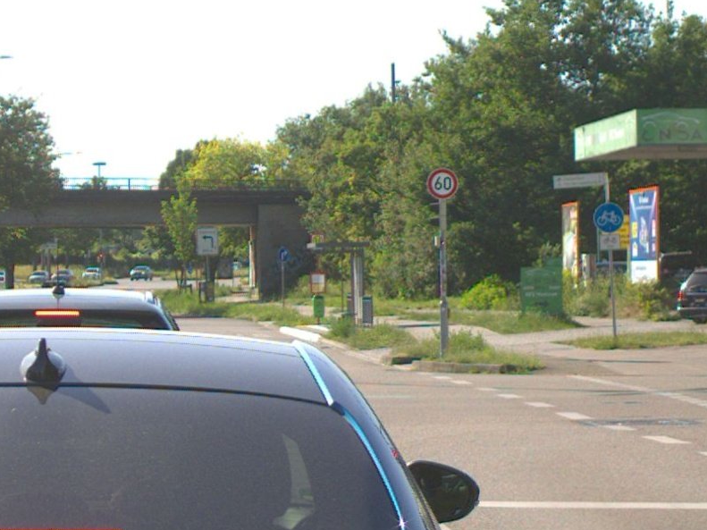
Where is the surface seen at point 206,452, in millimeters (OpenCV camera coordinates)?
(-247, 314, 5151)

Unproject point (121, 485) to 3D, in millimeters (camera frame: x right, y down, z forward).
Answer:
(-375, 354, 4933)

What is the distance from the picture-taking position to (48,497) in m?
5.06

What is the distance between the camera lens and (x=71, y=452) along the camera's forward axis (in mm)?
5079

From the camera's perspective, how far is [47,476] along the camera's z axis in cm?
474

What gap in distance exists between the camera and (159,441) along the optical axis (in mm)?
5209

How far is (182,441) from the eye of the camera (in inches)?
204

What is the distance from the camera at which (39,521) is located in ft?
15.1

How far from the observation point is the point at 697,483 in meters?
23.7

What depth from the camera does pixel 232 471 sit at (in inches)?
196

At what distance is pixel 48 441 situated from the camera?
505 centimetres
